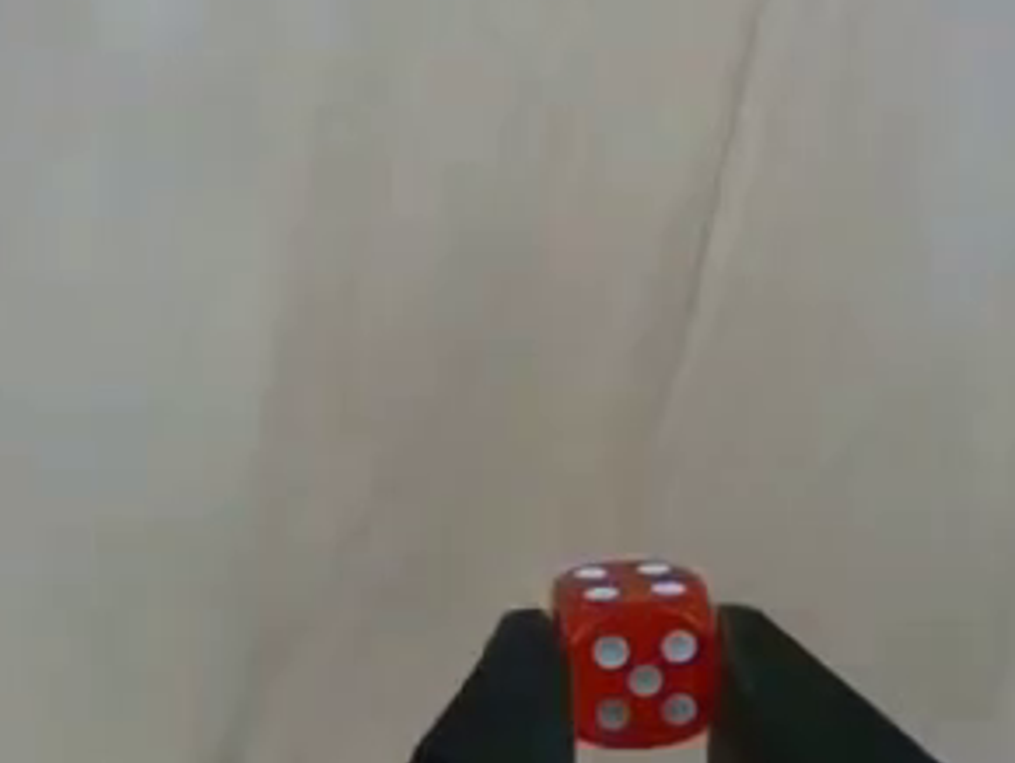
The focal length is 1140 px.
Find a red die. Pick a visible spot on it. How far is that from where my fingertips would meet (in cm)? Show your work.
Where the fingertips would meet: pixel (598, 664), depth: about 11.0 cm
Red die: pixel (635, 610), depth: about 10.0 cm
Forward = object depth - fingertip depth = 10.0 - 11.0 = -1.0 cm
Right of the fingertips: about 0.2 cm
Down from the fingertips: about -0.6 cm
Total distance = sqrt(forward^2 + right^2 + down^2) = sqrt((-1.0)^2 + 0.2^2 + (-0.6)^2) = 1.2 cm
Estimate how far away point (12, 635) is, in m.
0.144
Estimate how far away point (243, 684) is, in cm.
14.6
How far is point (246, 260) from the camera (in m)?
0.140
